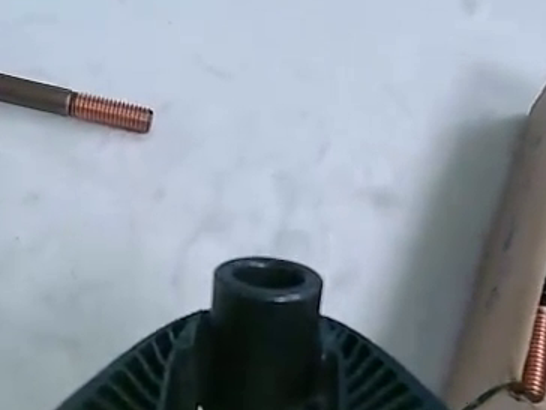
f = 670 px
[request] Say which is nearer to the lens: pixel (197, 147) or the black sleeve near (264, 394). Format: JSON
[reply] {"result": "black sleeve near (264, 394)"}
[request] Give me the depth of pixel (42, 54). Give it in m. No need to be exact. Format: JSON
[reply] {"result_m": 0.27}
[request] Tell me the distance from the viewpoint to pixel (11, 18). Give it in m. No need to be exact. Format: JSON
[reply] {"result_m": 0.28}
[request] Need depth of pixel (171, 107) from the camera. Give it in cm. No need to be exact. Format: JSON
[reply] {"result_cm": 26}
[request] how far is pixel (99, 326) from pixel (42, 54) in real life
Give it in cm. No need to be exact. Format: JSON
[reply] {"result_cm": 12}
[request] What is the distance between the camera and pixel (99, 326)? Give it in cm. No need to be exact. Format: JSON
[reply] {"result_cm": 21}
